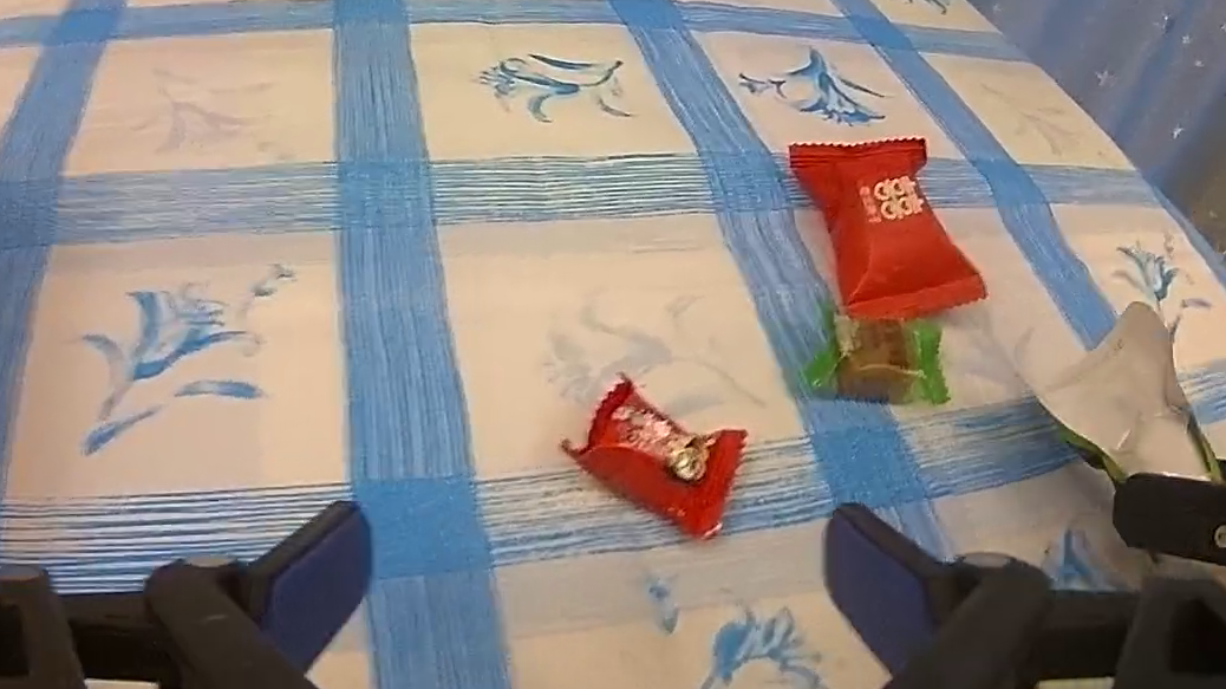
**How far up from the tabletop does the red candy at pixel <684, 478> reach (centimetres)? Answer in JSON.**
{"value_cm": 1.8}

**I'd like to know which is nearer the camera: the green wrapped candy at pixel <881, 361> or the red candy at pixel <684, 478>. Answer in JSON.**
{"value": "red candy"}

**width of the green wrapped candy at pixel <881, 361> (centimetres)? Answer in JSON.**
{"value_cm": 2.3}

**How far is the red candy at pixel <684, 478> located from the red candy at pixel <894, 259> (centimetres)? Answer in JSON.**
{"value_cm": 10.9}

